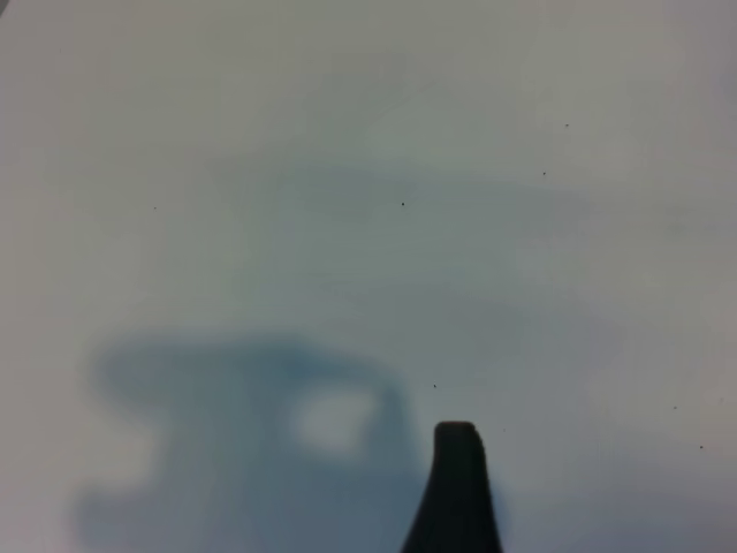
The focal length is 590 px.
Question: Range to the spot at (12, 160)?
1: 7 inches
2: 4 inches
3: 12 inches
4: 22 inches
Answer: 3

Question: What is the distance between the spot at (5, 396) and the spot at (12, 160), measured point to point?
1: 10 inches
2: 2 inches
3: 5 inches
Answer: 3

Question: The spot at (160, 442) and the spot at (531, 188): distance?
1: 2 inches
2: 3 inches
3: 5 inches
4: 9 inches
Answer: 4

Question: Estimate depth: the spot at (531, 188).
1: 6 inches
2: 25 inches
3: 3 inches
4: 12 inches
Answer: 4

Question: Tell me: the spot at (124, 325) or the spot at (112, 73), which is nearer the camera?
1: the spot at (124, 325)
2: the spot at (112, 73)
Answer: 1

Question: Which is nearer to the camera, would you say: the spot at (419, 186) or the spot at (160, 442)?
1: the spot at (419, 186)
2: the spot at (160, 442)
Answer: 2

